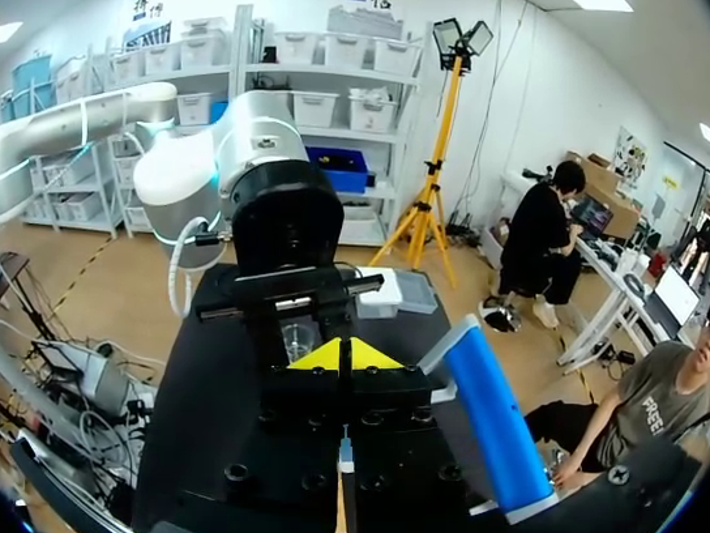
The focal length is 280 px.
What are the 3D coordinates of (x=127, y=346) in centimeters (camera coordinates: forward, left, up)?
(116.3, 132.8, -51.5)

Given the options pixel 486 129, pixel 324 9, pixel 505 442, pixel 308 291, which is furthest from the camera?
pixel 486 129

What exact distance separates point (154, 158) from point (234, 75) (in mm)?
1583

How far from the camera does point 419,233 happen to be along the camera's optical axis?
2005 millimetres

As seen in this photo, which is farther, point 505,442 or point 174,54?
point 174,54

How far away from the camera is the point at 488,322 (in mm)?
1783

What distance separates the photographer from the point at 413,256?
2.160 meters

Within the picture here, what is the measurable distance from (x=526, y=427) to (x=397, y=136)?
1807mm

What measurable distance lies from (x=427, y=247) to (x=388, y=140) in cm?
112.2

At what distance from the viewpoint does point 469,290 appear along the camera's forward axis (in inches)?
82.37

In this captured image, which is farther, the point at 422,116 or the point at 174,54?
the point at 422,116

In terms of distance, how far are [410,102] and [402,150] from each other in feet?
1.246

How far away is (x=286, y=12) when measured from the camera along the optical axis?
4.538 feet

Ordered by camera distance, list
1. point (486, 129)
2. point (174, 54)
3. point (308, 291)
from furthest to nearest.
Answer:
point (486, 129)
point (174, 54)
point (308, 291)

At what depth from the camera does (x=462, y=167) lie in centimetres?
235.9

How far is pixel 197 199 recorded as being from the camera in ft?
0.837

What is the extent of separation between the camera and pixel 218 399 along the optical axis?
1.502 feet

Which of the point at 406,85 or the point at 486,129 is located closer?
the point at 406,85

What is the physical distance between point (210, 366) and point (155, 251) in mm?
1907

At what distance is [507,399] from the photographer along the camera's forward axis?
0.853 ft

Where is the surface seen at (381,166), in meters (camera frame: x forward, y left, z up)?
(2.324, -0.241, 0.880)

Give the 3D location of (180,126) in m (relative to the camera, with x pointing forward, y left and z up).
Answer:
(1.491, 1.249, 0.976)

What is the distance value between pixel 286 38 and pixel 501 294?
238.8 centimetres
